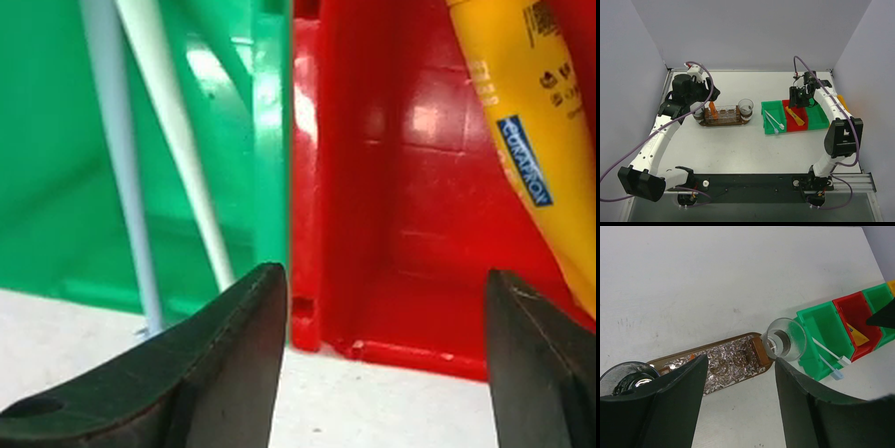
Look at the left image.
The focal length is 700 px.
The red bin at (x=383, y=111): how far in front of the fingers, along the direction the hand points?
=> Roughly 9.9 cm
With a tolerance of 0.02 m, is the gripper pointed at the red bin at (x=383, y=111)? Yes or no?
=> No
